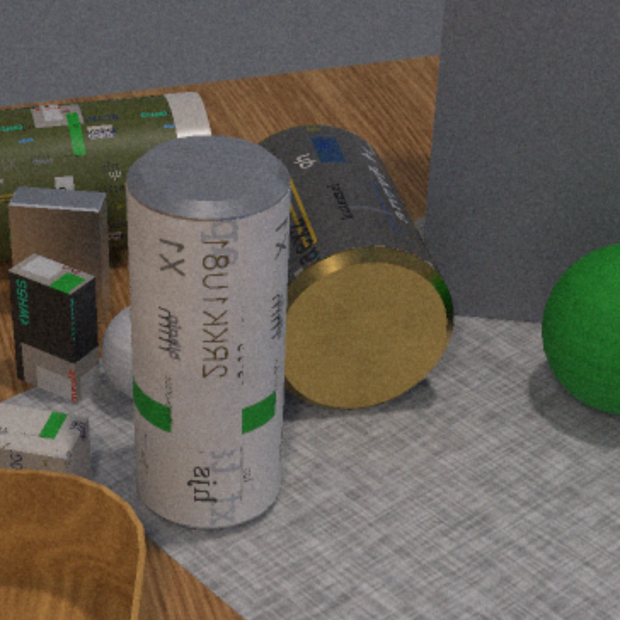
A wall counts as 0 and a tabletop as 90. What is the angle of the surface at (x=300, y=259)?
52 degrees
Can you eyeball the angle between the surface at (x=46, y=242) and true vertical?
0 degrees
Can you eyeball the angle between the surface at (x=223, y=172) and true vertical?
90 degrees
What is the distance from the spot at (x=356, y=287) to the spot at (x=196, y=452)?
3.8 inches
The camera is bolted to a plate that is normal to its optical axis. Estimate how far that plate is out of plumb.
33 degrees
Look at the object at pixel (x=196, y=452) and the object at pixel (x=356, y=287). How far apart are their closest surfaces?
0.9 inches
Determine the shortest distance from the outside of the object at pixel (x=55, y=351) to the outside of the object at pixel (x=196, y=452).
1.9 inches
